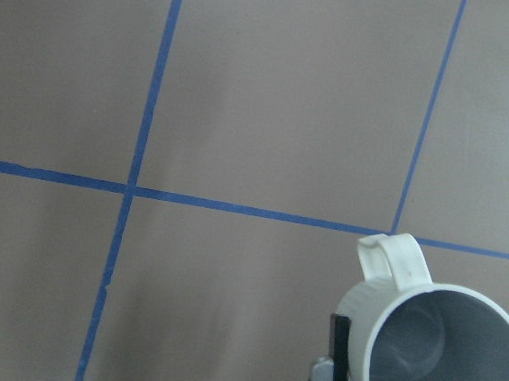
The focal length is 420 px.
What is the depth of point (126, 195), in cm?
41.8
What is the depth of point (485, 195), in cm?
69.2
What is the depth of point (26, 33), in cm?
35.6
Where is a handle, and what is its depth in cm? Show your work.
Pixel: (393, 257)
Opposite edges: (362, 269), (422, 254)
Span in the image = √((422 − 362)² + (269 − 254)²) = 62 px
Actual span ≈ 3.7 cm
Distance = focal length × actual span / span in the image = 420 × 3.7 / 62 = 25.1 cm
